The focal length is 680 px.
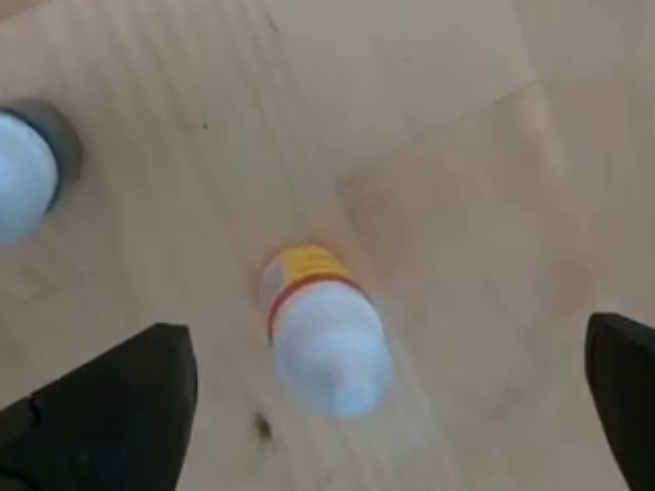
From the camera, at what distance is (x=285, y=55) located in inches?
4.93

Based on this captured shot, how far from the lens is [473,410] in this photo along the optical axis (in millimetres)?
145

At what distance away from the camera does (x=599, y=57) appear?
13.5 cm

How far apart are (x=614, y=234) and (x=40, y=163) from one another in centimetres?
11.3

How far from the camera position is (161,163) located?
12.6cm

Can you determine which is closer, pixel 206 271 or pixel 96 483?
pixel 96 483

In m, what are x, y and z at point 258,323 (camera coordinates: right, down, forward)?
(-0.014, 0.016, 0.136)

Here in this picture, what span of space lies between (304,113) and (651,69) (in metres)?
0.073

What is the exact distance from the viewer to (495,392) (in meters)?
0.146

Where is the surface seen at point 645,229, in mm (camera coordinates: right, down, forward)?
(69, -3, 145)

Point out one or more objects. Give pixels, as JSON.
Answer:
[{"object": "orange-labelled bottle", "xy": [323, 336]}]

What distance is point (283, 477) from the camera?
0.464 ft

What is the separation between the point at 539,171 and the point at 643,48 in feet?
0.109

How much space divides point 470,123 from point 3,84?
0.087 metres

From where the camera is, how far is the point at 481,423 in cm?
14.6

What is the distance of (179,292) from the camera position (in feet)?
0.433

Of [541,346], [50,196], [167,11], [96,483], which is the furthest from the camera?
[541,346]

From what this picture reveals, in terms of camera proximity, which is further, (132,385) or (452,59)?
(452,59)
